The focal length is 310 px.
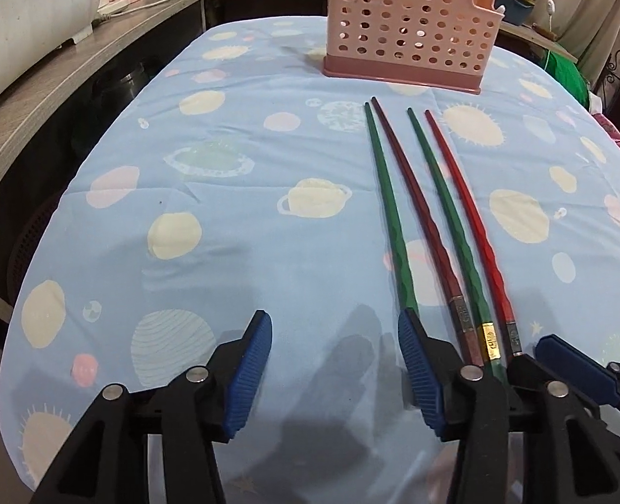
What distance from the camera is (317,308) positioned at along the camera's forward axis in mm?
147

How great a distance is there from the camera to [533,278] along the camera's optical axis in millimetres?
152

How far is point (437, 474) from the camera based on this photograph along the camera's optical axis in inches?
3.96

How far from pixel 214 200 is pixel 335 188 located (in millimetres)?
77

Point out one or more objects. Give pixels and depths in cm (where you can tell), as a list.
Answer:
- wooden counter (36,96)
- pink perforated utensil holder (408,20): 21.8 cm

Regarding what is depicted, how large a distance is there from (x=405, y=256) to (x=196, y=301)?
11.3 centimetres

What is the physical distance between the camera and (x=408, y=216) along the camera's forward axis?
17.8 cm

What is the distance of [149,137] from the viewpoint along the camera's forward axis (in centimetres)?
22.3

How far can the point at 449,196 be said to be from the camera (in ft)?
0.605

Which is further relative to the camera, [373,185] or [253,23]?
[253,23]

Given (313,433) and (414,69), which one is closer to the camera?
(313,433)

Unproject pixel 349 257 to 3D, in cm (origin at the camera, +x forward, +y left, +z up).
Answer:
(16.2, -2.1, -0.3)

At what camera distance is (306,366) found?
132 millimetres

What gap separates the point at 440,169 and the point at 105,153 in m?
0.281

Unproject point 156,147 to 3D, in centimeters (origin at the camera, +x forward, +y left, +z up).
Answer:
(21.6, 12.7, 8.2)

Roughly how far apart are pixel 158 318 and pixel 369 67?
0.961 feet

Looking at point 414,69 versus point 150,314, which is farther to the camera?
point 414,69

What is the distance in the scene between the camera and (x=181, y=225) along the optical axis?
173 mm
